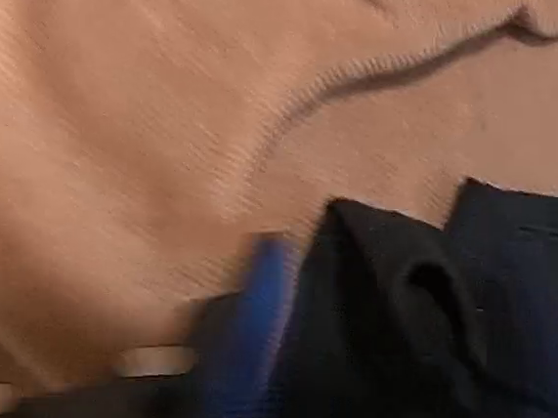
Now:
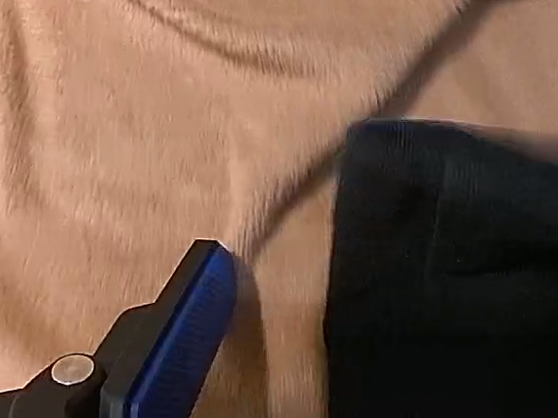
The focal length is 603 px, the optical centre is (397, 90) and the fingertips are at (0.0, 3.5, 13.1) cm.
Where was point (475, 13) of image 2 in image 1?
[494, 36]
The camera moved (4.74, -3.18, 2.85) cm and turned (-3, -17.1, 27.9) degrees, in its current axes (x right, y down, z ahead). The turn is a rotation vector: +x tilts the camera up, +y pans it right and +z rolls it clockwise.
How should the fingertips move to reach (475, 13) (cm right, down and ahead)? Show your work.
Same point in image 1: (494, 36)
Lens distortion: small
Without the rotation = (494, 36) rotated by (3, 17.1, -27.9) degrees = (638, -90)
Disparity in x = 638 - 475 = 163 px
Pixels from centre = 638 - 397 = 241 px
Depth = (focal length * move right - pixels from centre * move ahead) / disparity = (603 * 4.74 - 241 * 2.85) / 163 = (2858.22 - 686.85) / 163 = 2171.37 / 163 = 13.3 cm
Right of the camera = (x - centre x) * depth / focal length = (475 - 397) * 13.3 / 603 = 1.7 cm
Down from the camera = (y - centre y) * depth / focal length = (13 - 90) * 13.3 / 603 = -1.7 cm
From the fingertips = (right, down, depth) - fingertips = (1.7, -1.7, 13.3) - (0.0, 3.5, 13.1) = (1.7, -5.2, 0.2) cm
Between the fingers? no
